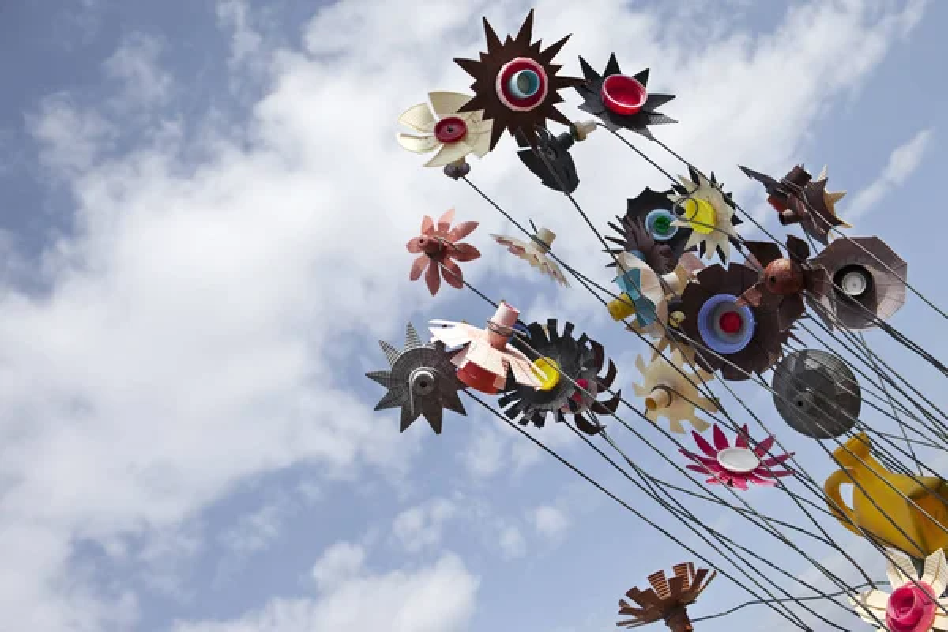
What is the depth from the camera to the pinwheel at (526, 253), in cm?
399.6
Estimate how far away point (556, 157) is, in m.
3.727
